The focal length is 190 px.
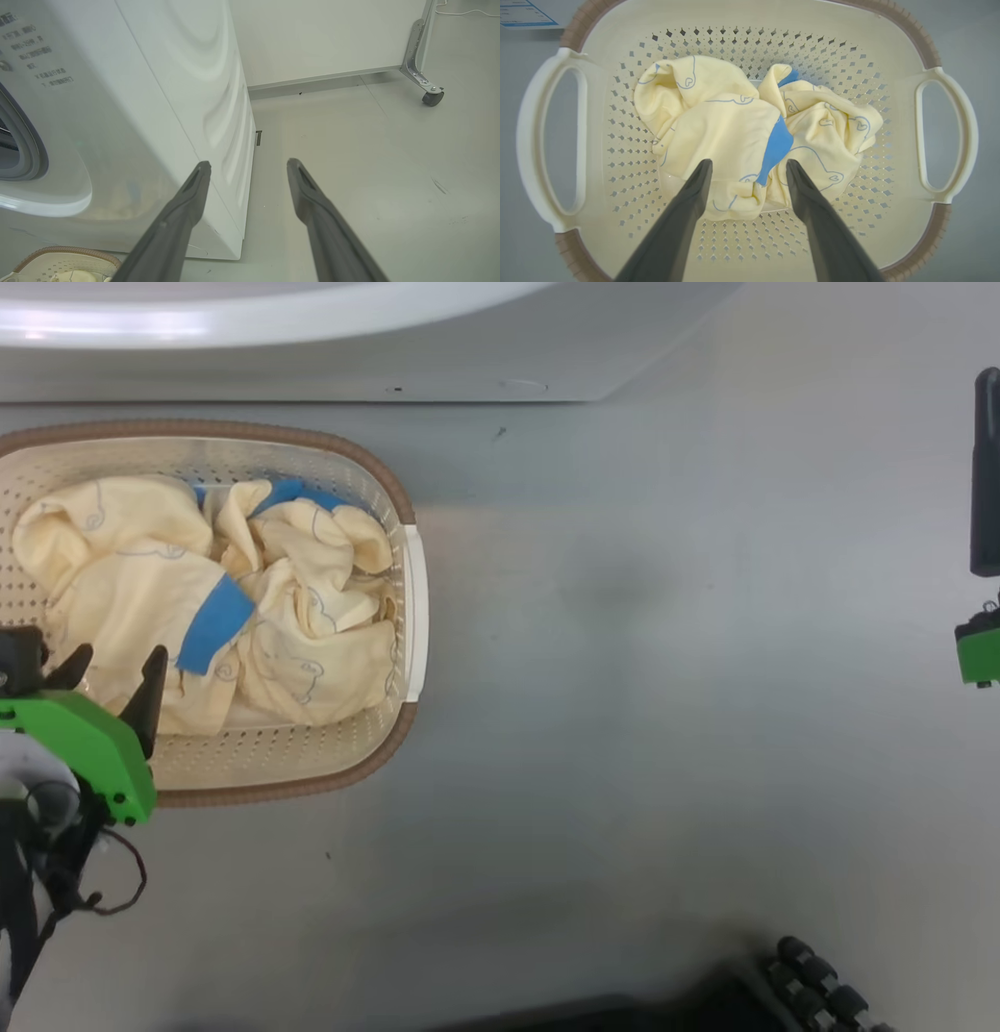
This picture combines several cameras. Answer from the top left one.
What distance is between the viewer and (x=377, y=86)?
760 mm

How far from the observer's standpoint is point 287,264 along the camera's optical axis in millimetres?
387

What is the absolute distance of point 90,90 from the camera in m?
0.13

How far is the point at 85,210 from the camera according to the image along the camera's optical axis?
0.28 meters

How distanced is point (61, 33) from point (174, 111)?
4.20 inches

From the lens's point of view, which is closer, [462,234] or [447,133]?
[462,234]

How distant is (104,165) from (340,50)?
2.501 feet

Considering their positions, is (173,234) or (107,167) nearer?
(173,234)

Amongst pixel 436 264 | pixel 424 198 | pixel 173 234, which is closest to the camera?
pixel 173 234

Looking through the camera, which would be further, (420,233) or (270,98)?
(270,98)

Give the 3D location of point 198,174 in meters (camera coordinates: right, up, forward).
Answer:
(-0.025, -0.017, 0.097)

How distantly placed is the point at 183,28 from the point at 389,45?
2.460 ft

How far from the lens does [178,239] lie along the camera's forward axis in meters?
0.07

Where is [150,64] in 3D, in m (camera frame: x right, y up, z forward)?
(-0.088, 0.067, 0.172)

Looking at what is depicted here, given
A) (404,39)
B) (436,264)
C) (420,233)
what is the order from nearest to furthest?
(436,264) → (420,233) → (404,39)

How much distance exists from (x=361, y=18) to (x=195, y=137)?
692mm

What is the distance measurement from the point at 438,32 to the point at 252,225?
1.41 meters

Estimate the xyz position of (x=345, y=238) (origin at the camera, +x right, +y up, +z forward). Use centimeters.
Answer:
(3.6, -3.7, 7.1)

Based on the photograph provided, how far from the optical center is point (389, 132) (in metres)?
0.58

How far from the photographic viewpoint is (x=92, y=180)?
0.704 ft

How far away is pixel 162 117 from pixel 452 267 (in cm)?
53.5

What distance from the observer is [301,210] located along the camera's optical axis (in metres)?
0.09

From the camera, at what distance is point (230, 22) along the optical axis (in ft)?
1.49
